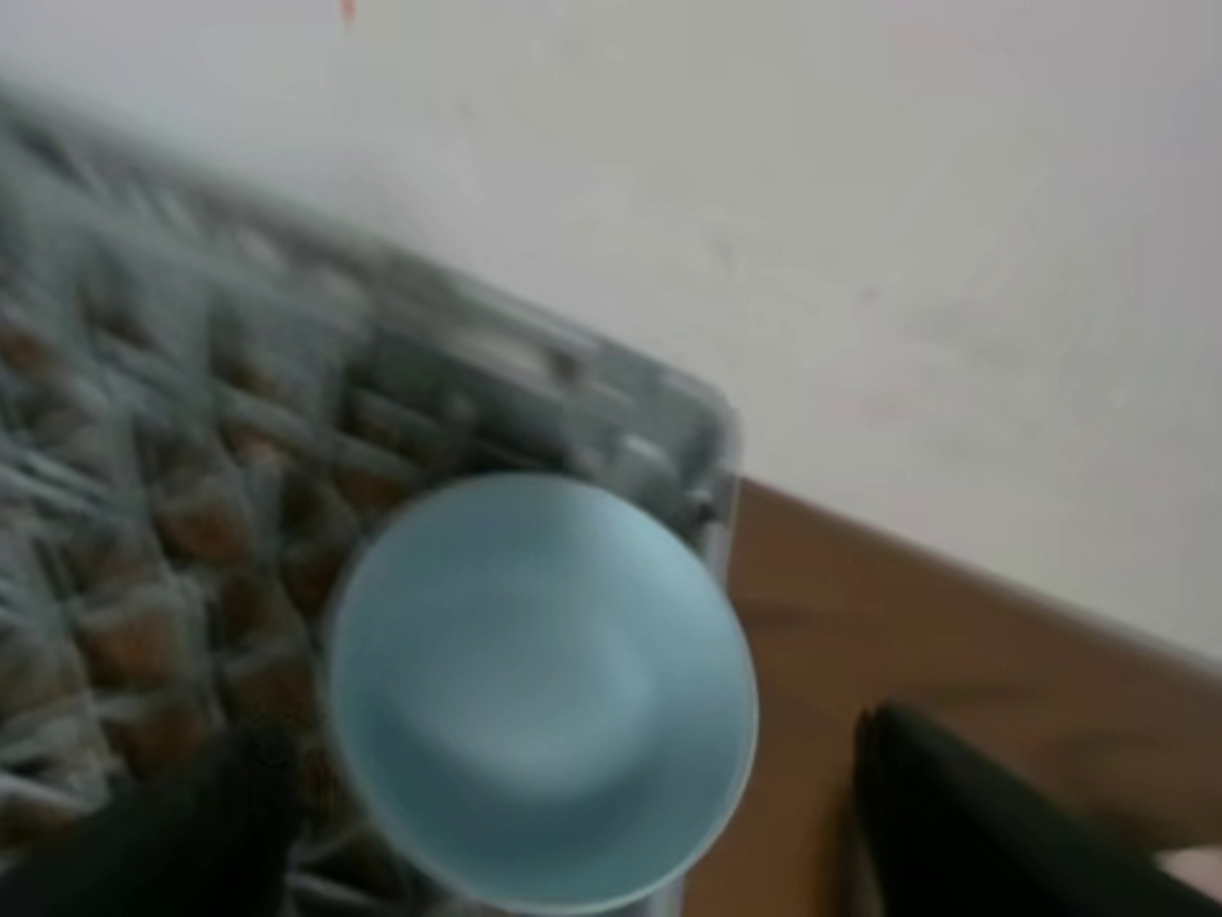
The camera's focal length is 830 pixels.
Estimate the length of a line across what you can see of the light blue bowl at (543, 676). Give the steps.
True span ≈ 12.3 cm
Opposite edges: (382, 537), (699, 854)
Span in the image = √((699 − 382)² + (854 − 537)²) = 448 px
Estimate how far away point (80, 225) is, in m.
0.350
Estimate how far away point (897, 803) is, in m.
0.089
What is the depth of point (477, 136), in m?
0.343
